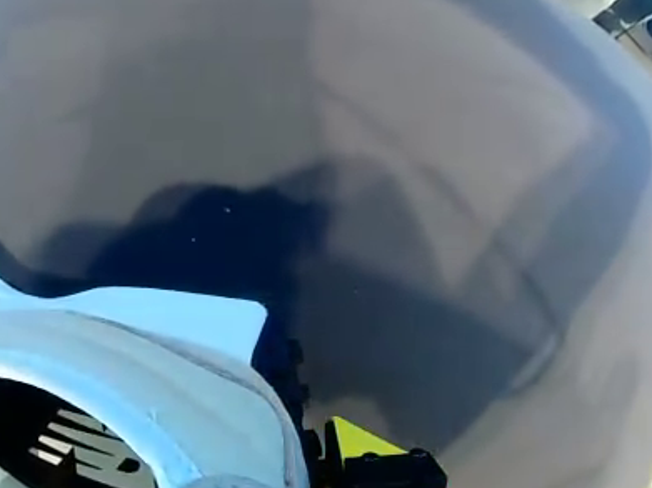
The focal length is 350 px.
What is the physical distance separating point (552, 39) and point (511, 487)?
1.289 feet

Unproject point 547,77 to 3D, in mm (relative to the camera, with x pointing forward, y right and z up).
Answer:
(231, 187, 146)

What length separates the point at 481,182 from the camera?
200 millimetres

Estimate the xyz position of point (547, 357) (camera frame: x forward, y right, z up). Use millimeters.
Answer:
(210, 163, -76)

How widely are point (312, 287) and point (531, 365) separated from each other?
16.5 centimetres

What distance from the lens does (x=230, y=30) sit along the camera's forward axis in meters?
0.169

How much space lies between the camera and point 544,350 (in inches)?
8.21

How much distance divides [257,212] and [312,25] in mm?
119

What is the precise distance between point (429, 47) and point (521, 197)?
0.375ft

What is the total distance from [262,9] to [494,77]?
161mm

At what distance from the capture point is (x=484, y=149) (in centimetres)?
20.3

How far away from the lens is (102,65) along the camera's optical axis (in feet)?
0.494

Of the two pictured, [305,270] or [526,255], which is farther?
[526,255]

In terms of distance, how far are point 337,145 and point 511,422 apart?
0.213 metres

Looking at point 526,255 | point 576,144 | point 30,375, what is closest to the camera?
point 30,375

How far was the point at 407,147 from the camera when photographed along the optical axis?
189 mm

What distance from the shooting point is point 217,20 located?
6.60 inches

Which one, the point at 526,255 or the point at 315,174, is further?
the point at 526,255

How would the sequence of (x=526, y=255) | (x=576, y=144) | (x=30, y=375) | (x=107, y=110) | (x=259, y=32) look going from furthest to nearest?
(x=576, y=144)
(x=526, y=255)
(x=259, y=32)
(x=107, y=110)
(x=30, y=375)

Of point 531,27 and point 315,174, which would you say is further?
point 531,27

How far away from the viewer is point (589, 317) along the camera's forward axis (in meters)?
0.225

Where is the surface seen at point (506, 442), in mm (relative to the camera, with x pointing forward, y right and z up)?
(198, 131, -135)

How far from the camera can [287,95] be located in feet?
0.571
